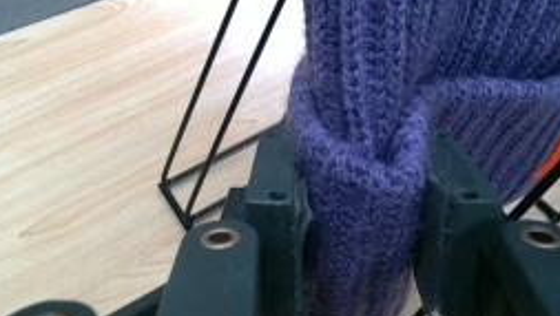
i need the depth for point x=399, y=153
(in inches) 3.1 inches
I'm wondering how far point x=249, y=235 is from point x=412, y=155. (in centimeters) 3.0 centimeters
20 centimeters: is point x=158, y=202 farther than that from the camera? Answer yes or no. yes
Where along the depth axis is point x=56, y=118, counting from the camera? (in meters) 0.334 meters
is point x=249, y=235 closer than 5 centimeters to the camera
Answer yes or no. no
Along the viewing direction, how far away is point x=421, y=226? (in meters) 0.083 meters
